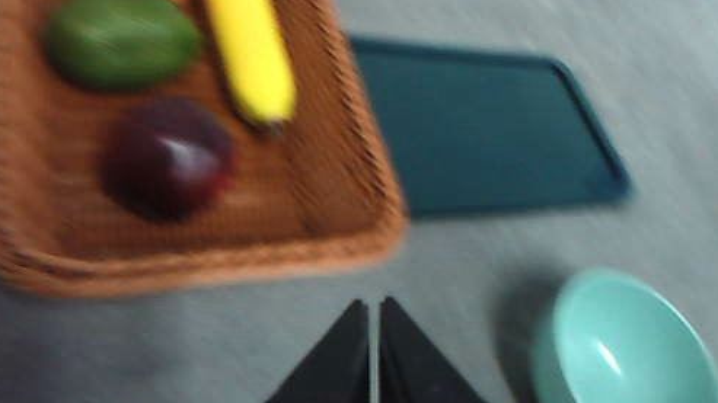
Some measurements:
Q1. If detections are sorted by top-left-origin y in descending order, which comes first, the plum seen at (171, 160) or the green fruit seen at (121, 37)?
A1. the plum

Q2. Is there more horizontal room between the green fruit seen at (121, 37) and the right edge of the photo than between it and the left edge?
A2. yes

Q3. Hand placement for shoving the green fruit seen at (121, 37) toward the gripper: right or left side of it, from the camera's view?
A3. left

